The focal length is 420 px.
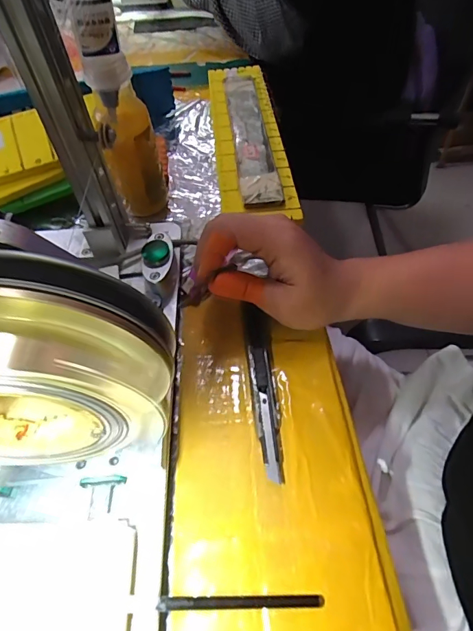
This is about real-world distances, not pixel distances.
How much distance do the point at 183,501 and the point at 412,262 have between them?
0.871 ft

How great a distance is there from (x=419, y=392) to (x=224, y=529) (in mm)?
252

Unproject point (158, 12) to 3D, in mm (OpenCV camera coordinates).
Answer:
(-157, -608, 774)

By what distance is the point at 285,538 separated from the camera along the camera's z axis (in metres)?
0.278

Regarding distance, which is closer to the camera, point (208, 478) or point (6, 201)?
point (208, 478)

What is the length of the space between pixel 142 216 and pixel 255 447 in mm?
284

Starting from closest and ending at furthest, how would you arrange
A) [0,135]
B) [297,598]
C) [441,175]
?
[297,598] < [0,135] < [441,175]

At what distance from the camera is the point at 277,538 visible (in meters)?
0.278

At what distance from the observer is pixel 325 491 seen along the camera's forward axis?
29.0 centimetres

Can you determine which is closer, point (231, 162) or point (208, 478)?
point (208, 478)

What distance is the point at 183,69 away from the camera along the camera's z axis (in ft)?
2.129

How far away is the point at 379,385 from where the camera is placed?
451mm

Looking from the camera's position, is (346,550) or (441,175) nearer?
(346,550)

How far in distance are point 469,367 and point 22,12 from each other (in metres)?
0.503

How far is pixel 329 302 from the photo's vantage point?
12.97 inches

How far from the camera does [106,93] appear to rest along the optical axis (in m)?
0.356

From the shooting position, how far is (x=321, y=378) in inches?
13.28

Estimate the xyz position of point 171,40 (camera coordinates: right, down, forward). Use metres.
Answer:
(-0.120, -0.506, 0.716)

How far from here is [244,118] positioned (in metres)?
0.509

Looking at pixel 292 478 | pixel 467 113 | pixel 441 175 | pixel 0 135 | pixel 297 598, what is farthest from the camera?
pixel 441 175

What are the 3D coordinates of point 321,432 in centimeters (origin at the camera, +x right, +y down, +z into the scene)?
(6.2, 8.1, 31.2)

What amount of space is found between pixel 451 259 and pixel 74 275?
327 millimetres

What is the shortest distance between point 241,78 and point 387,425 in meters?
0.498
